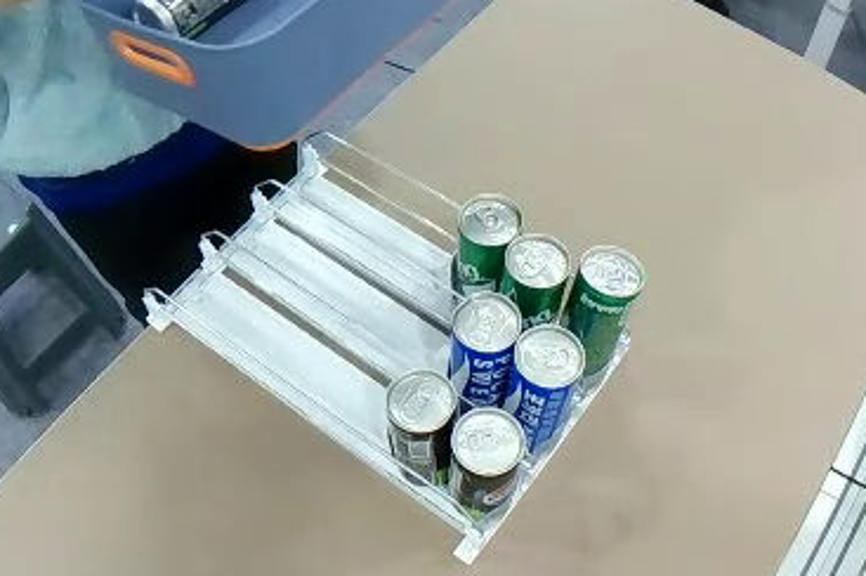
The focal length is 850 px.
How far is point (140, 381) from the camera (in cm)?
76.7
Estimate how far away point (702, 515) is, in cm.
68.5
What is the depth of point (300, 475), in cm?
71.7
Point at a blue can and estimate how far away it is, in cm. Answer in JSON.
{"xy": [550, 355], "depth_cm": 60.1}
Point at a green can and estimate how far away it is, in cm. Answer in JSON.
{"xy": [607, 284], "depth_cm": 62.3}
